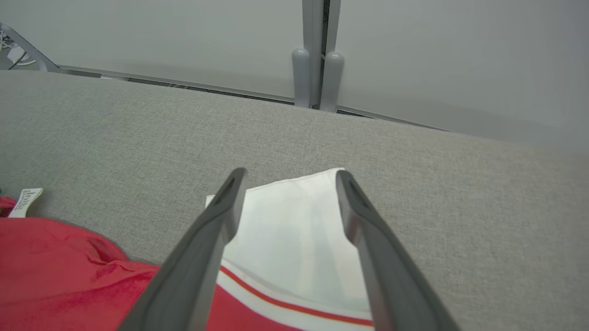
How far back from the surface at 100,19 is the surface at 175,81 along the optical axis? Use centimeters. 14.5 centimetres
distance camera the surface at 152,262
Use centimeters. 17.7 centimetres
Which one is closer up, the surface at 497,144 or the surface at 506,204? the surface at 506,204
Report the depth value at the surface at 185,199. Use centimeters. 20.2 centimetres
